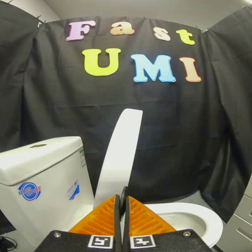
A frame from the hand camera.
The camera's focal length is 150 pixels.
[request] Does the cistern @ 35,174 or the surface at 143,30 sit farther from the camera? Return JSON.
[reply] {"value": "surface at 143,30"}
[request] How much distance separates the camera from the surface at 94,169 (cm)? No need to be exact. Return JSON.
[reply] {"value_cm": 105}
[request] Checking: how far is the surface at 101,64 from my camera right now (cm)? No need to be exact. Return JSON.
[reply] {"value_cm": 111}
[request] Does the camera see the surface at 12,63 from a shorter distance than the surface at 165,229? Return JSON.
[reply] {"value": false}
